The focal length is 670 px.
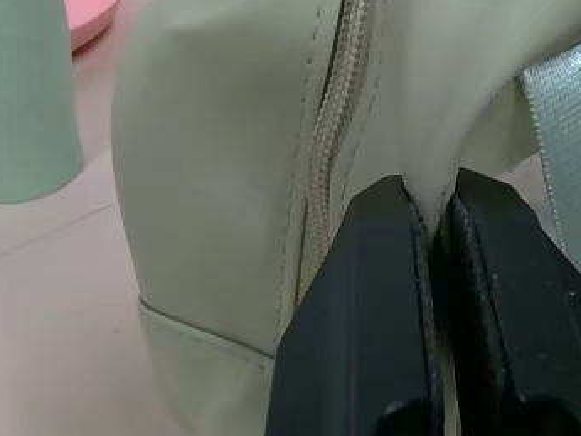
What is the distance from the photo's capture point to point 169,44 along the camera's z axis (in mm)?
130

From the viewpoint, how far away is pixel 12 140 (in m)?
0.290

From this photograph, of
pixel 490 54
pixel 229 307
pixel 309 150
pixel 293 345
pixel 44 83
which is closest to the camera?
pixel 293 345

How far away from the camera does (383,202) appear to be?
3.41 inches

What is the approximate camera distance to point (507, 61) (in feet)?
0.296

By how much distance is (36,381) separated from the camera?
234 millimetres

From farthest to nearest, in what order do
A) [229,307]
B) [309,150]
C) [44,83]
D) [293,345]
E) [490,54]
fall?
1. [44,83]
2. [229,307]
3. [309,150]
4. [490,54]
5. [293,345]

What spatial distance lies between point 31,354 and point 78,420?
0.036 m

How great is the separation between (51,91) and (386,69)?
0.721 feet

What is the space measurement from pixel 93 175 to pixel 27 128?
0.045 meters

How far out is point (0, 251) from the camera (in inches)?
11.30

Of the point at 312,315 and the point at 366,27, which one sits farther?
the point at 366,27

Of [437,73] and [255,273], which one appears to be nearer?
[437,73]

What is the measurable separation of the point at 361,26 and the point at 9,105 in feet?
0.695

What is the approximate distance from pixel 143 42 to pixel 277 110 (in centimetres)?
3.2

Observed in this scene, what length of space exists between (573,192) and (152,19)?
0.086m

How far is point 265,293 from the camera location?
14.1cm

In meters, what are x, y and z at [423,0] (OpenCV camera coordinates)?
(0.021, -0.035, 0.103)

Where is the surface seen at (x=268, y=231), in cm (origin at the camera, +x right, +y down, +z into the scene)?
(-0.4, 0.3, 13.4)

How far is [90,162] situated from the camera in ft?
1.106

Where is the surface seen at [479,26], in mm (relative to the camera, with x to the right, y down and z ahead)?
(28, -29, 95)

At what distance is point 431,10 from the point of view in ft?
0.331

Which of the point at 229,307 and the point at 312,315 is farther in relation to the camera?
the point at 229,307
